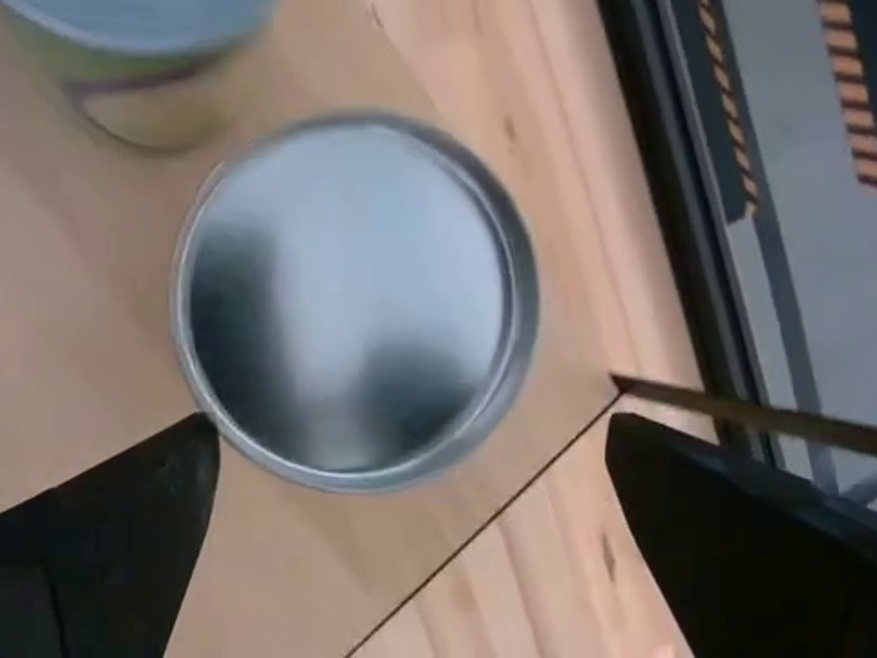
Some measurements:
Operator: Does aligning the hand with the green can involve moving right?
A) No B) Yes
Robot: A
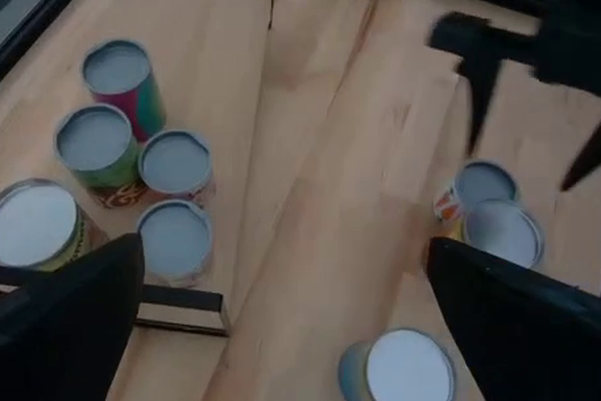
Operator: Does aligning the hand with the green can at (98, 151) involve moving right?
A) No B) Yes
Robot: A
